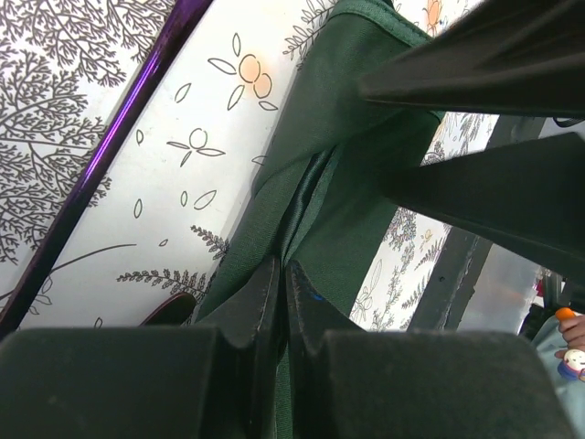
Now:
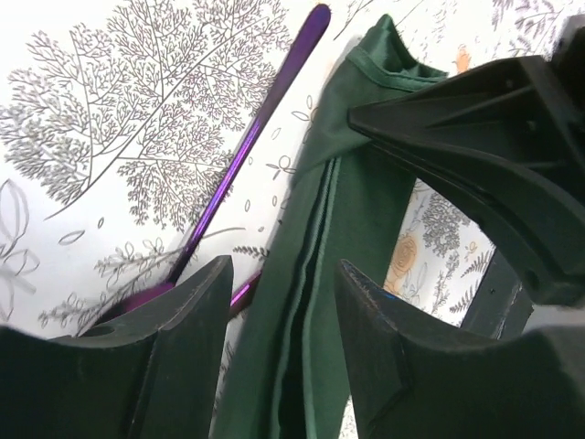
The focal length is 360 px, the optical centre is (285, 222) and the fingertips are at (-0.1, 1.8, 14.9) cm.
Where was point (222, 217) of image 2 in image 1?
[92, 230]
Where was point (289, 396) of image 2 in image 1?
out of view
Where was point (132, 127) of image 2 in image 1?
out of view
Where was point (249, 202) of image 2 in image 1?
[140, 203]
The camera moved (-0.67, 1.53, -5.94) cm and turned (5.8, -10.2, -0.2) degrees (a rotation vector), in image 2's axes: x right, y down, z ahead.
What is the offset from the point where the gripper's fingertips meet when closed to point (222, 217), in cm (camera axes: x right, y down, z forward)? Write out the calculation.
In image 1: (92, 230)
Lens distortion: small
Corrected for the turn = (92, 230) rotated by (-5.8, 10.2, 0.2) degrees = (167, 264)
Shift in x = 167 − 222 = -55 px
Pixels from centre = 167 − 285 = -118 px
Depth = (focal length × move right − pixels from centre × move ahead) / shift = (360 × (-0.67) − (-118) × (-5.94)) / (-55) = (-241.2 − 700.92) / (-55) = -942.12 / (-55) = 17.1 cm
Right of the camera = (x − centre x) × depth / focal length = (222 − 285) × 17.1 / 360 = -3.0 cm
Down from the camera = (y − centre y) × depth / focal length = (217 − 222) × 17.1 / 360 = -0.2 cm
Offset = (right, down, depth) − fingertips = (-3.0, -0.2, 17.1) − (-0.1, 1.8, 14.9) = (-2.9, -2.0, 2.2) cm
Is that point where the fingertips would close? no
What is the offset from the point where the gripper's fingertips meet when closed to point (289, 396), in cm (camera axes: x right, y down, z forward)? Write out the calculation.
In image 1: out of view, so can't triangulate
Depth by eye ≈ 18.6 cm
Right of the camera = (x − centre x) × depth / focal length = (289 − 285) × 18.6 / 360 = 0.2 cm
Down from the camera = (y − centre y) × depth / focal length = (396 − 222) × 18.6 / 360 = 9.0 cm
Offset = (right, down, depth) − fingertips = (0.2, 9.0, 18.6) − (-0.1, 1.8, 14.9) = (0.3, 7.2, 3.7) cm
Is that point where the fingertips would close? no
